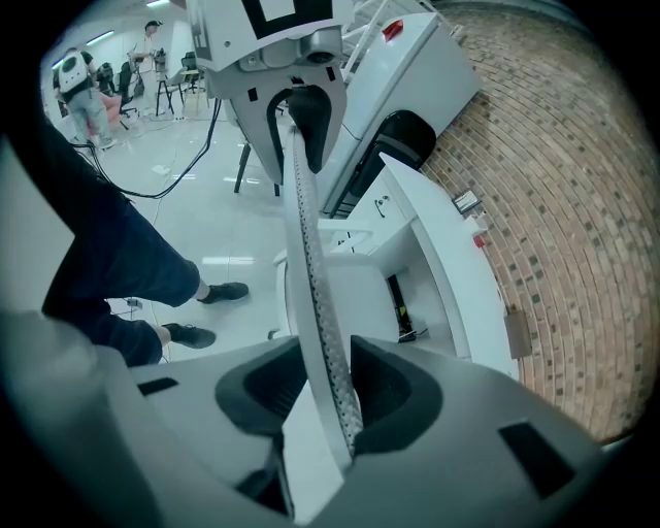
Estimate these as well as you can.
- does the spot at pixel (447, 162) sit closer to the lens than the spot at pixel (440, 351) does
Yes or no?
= No.
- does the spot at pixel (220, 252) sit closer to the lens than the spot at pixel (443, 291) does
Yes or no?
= No.
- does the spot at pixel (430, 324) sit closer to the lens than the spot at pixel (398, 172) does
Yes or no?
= No.
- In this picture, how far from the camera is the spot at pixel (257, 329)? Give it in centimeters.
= 73.9
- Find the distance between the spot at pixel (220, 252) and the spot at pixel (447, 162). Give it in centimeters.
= 156.6
